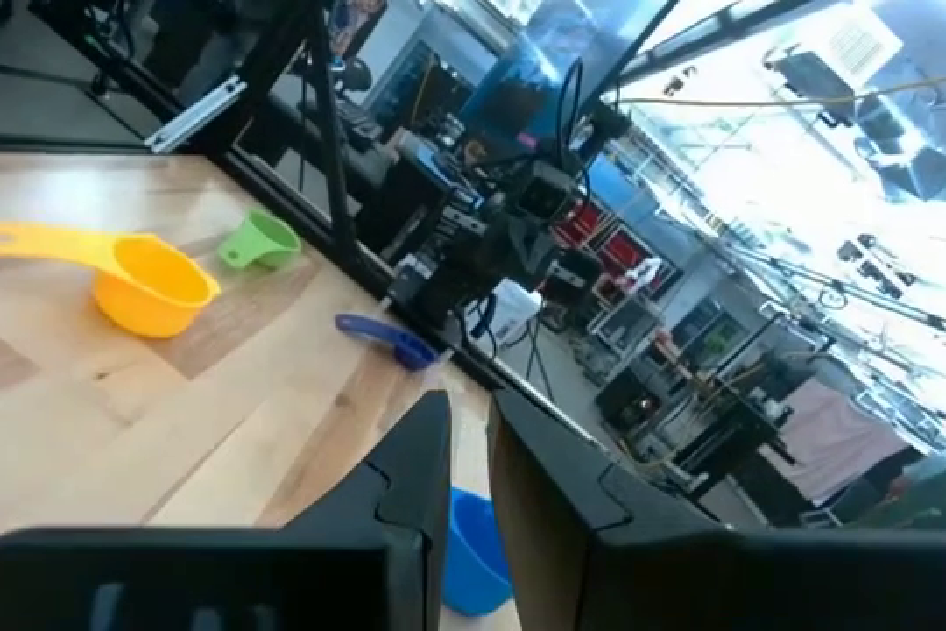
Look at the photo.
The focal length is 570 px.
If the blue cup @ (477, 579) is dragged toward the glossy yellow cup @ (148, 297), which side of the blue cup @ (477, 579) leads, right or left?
Left.
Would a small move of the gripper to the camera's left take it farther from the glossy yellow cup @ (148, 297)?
No.
